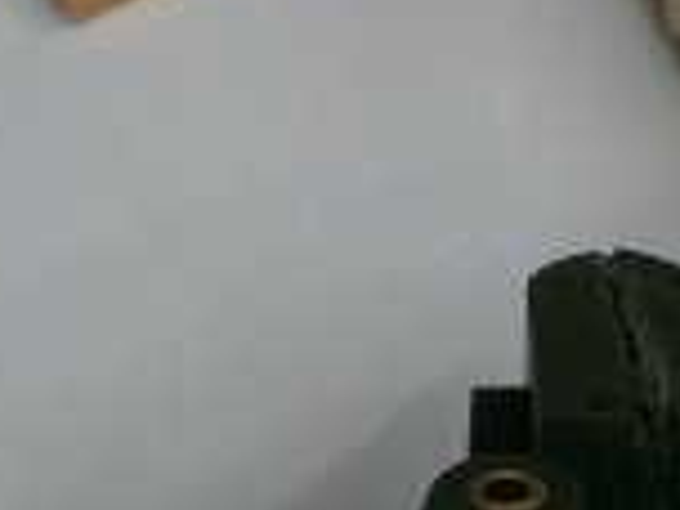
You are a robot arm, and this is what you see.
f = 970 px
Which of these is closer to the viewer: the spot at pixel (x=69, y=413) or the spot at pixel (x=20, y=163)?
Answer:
Looks like the spot at pixel (x=69, y=413).
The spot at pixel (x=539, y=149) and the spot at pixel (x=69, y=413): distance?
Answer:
~10.0 centimeters
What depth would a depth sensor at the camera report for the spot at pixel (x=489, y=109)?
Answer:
About 20.0 centimeters.
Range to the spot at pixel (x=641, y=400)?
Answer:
It's about 8.0 centimeters away.
